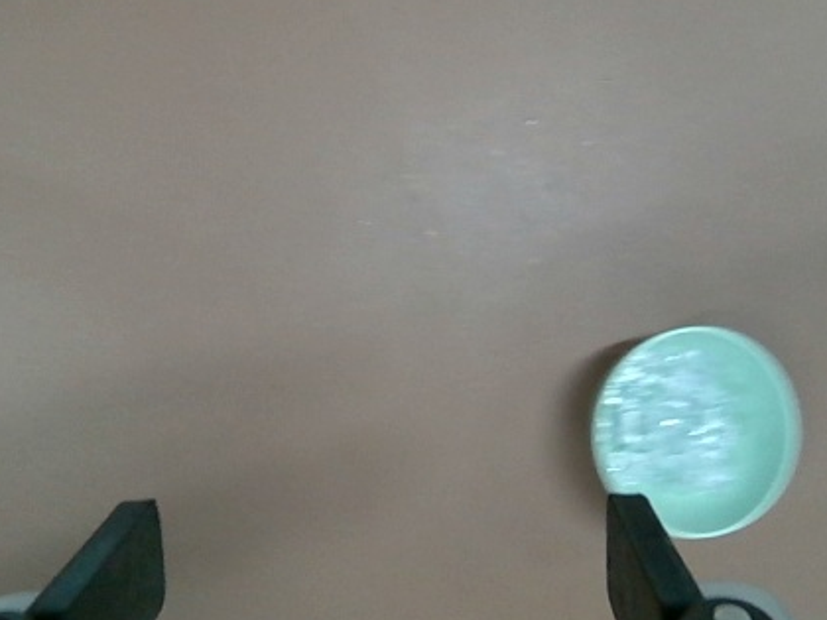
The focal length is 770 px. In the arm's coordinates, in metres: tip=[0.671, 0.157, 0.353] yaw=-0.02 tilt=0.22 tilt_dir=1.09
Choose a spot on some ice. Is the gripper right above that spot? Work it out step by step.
Ice: pixel (688, 424)
Where the gripper would land: (364, 363)
Gap right in the image ≈ 0.218 m
Gap up in the image ≈ -0.043 m
Image right, in the arm's axes = (cos(yaw), sin(yaw)) = (cos(-0.02), sin(-0.02)) = (1.000, -0.020)
Image up, in the arm's axes = (-sin(yaw), cos(yaw)) = (0.020, 1.000)
Move = gap right · image right + gap up · image up = 0.218 · (1.000, -0.020) + (-0.043) · (0.020, 1.000) = (0.217, -0.047) m
Goal = tip + move = (0.671, 0.157) + (0.217, -0.047) = (0.888, 0.110) m
Length of the move = √(0.217² + (-0.047)²) = 0.222 m
Lined up (within 0.02 m)? 0.222 ≥ 0.02, so no
